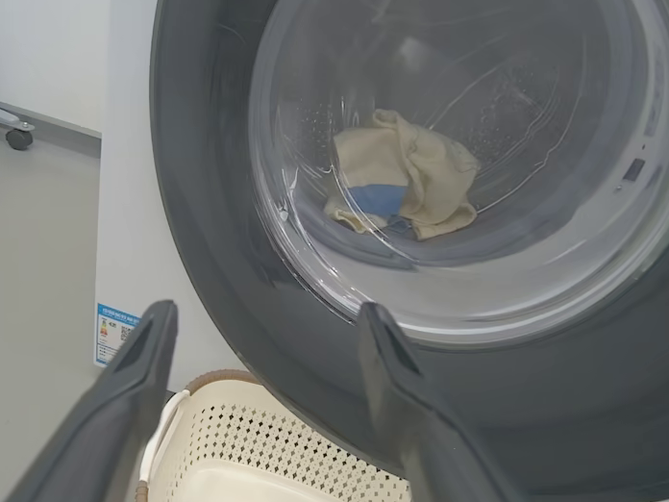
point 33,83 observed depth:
44 inches
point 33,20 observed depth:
41 inches
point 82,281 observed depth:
31 inches
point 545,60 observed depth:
17 inches
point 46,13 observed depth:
41 inches
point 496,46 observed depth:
18 inches
